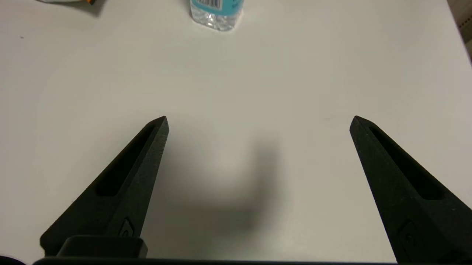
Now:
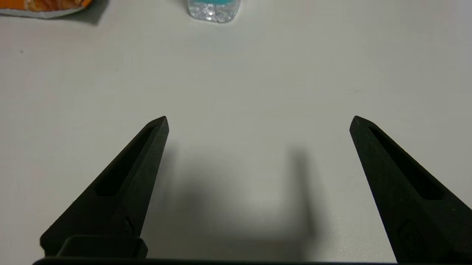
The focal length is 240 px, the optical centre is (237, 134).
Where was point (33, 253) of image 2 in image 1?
hidden
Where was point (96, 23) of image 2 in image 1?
[97, 15]
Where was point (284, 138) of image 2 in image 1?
[267, 155]
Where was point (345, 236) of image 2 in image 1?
[305, 244]
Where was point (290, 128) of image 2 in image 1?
[273, 146]
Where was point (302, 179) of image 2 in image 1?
[277, 194]
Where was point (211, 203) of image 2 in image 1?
[199, 209]
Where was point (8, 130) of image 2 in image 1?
[14, 123]
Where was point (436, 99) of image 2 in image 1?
[399, 131]
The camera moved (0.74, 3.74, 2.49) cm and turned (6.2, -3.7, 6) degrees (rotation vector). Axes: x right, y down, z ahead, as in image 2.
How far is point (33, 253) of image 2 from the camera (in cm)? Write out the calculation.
Same point in image 1: hidden, so can't triangulate
Estimated depth ≈ 14.9 cm
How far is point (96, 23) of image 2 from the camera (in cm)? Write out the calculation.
Same point in image 1: (97, 15)
Lens distortion: small
Without the rotation = (97, 15) rotated by (-6.2, 3.7, -6) degrees = (113, 62)
Disparity in y = 62 − 23 = 39 px
Pixels from centre = 62 − 134 = -72 px
Depth = (focal length × move down − pixels from centre × move ahead) / disparity = (240 × 3.74 − (-72) × 2.49) / 39 = (897.6 − (-179.28)) / 39 = 1076.88 / 39 = 27.6 cm
